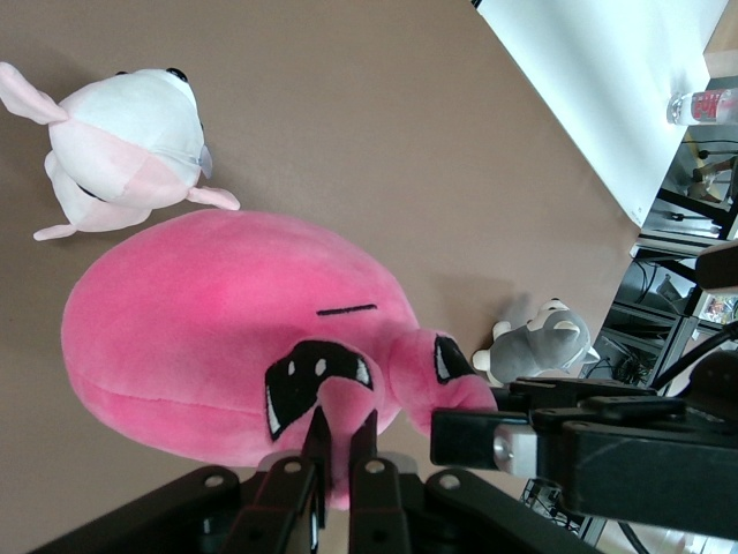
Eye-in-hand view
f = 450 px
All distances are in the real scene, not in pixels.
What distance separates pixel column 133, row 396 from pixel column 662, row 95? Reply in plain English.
Between pixel column 133, row 396 and pixel column 662, row 95, the distance is 123.3cm.
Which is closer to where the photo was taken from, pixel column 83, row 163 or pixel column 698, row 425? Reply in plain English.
Of pixel column 83, row 163 and pixel column 698, row 425, the shallower in depth is pixel column 698, row 425.
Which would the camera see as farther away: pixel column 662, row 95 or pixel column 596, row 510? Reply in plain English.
Between pixel column 662, row 95 and pixel column 596, row 510, the greater distance from the camera belongs to pixel column 662, row 95.
